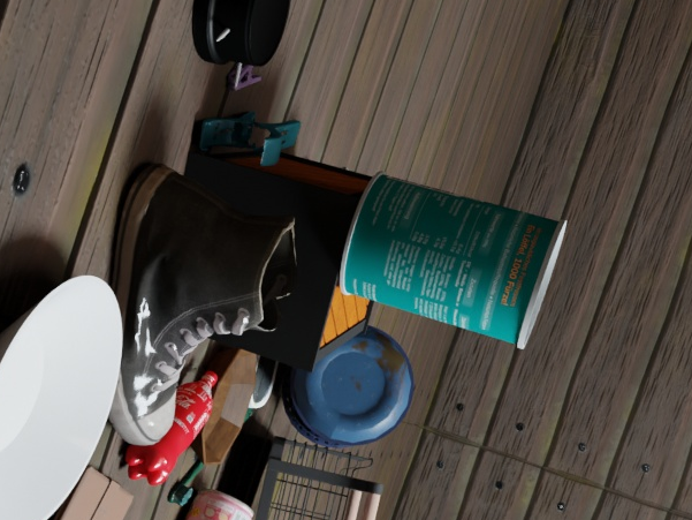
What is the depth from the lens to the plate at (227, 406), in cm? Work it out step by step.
Opposite edges: (237, 349), (217, 465)
Actual span across the line of sight: about 11.9 cm
Span in pixels = sqrt((237 - 217)^2 + (465 - 349)^2) = 118 px
Focal length: about 1060 px
Depth = focal length * actual span / span in pixels = 1060 * 11.9 / 118 = 106.9 cm
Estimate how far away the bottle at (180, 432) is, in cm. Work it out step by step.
Opposite edges: (212, 370), (133, 479)
Actual span across the line of sight: about 12.0 cm
Span in pixels = sqrt((212 - 133)^2 + (479 - 370)^2) = 135 px
Depth = focal length * actual span / span in pixels = 1060 * 12.0 / 135 = 94.2 cm
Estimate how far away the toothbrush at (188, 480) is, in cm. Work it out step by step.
Opposite edges: (249, 409), (179, 506)
Actual span across the line of sight: about 12.8 cm
Span in pixels = sqrt((249 - 179)^2 + (506 - 409)^2) = 120 px
Depth = focal length * actual span / span in pixels = 1060 * 12.8 / 120 = 113.1 cm
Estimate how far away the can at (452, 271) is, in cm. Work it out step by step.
Opposite edges: (350, 224), (547, 287)
Actual span across the line of sight: about 15.9 cm
Span in pixels = sqrt((547 - 350)^2 + (287 - 224)^2) = 207 px
Depth = focal length * actual span / span in pixels = 1060 * 15.9 / 207 = 81.4 cm
